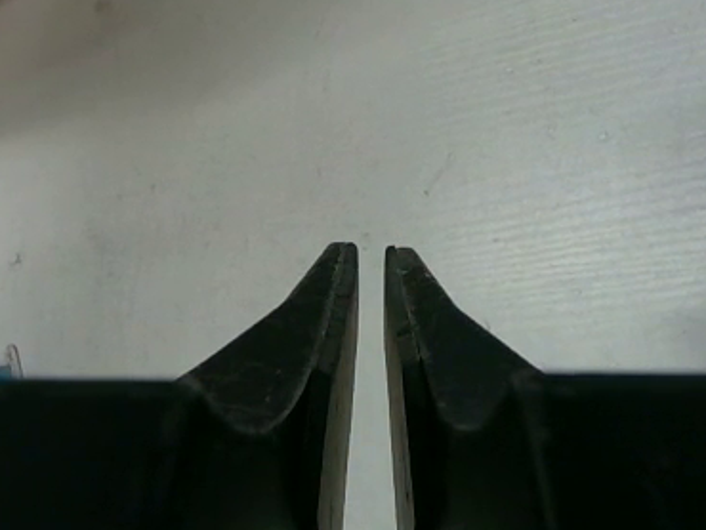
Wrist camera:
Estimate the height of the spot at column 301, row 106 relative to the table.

Around 0.0 cm

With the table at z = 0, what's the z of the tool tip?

Around 13.8 cm

